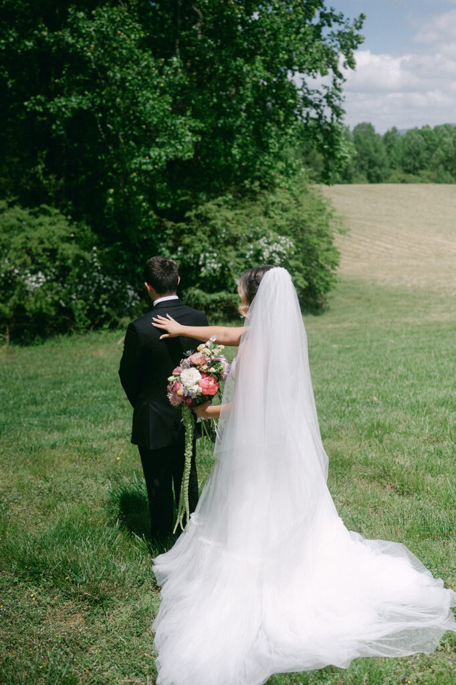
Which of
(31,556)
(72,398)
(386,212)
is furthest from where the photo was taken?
(386,212)

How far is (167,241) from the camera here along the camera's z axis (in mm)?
18844

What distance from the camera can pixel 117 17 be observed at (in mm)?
15000

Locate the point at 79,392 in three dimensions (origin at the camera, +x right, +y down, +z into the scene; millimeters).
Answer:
(-2803, 939, 10391)

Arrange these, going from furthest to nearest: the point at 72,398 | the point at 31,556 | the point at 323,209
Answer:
the point at 323,209 > the point at 72,398 > the point at 31,556

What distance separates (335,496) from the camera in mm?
5520

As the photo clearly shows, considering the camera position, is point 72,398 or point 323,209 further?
point 323,209

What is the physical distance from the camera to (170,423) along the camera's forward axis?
167 inches

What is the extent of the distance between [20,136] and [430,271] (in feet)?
80.8

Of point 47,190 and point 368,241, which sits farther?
point 368,241

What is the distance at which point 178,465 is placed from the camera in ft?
15.1

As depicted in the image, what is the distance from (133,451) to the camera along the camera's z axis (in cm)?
703

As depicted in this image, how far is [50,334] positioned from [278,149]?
9.66m

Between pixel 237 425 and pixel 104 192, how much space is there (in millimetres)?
16066

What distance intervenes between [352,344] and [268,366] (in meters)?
11.3

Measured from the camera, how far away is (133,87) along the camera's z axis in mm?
14875

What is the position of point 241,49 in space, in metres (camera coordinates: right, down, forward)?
(0.41, -9.24, 17.42)

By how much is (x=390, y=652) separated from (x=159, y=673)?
4.52 feet

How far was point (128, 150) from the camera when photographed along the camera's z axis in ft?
52.9

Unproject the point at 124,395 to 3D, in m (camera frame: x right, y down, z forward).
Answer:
(-1.85, 0.95, 9.88)

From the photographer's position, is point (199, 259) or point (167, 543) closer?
point (167, 543)

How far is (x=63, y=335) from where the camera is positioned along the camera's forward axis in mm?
17703

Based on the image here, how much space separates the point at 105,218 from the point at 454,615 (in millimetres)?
17290
